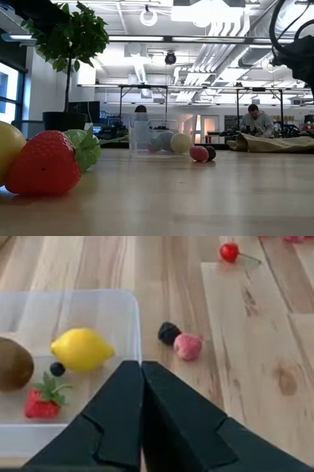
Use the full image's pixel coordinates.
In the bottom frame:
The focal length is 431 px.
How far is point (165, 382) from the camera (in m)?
0.091
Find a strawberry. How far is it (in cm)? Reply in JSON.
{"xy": [41, 402], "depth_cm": 41.3}
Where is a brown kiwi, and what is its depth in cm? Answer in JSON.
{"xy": [0, 361], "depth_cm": 40.5}
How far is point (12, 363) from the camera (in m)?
0.408
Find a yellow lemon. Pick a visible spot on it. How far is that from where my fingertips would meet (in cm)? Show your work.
Where the fingertips would meet: pixel (147, 383), depth ≈ 11.0 cm
Yellow lemon: pixel (81, 347), depth ≈ 42.4 cm
Forward = object depth - fingertip depth = 42.4 - 11.0 = 31.4 cm
Right of the fingertips ≈ -3.6 cm
Down from the fingertips ≈ 1.9 cm
Straight-line distance = √(forward² + right² + down²) = √(31.4² + (-3.6)² + 1.9²) = 31.7 cm
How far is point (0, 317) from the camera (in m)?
0.505
